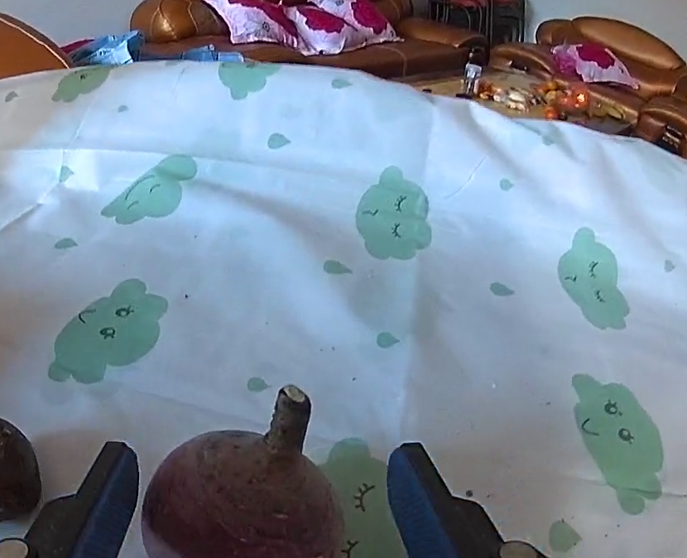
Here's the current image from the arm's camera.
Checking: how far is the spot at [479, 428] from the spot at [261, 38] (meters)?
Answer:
2.282 m
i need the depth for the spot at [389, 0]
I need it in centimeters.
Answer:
Roughly 314.4 cm from the viewpoint.
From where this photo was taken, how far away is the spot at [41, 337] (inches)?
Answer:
Maybe 7.5 in.
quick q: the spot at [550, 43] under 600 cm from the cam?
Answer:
yep
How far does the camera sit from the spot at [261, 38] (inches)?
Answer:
The depth is 83.0 in.
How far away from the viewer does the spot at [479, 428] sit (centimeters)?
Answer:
Approximately 17.6 cm.
